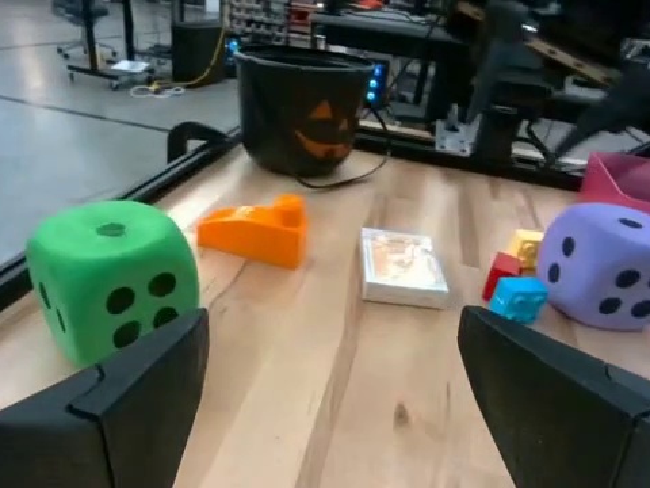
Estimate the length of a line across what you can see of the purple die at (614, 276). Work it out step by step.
Physical size ≈ 9.9 cm
Endpoints: (602, 327), (631, 209)
Apparent size = √((631 − 602)² + (327 − 209)²) = 122 px
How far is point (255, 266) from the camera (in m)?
0.376
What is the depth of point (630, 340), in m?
0.341
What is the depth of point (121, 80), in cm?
384.0
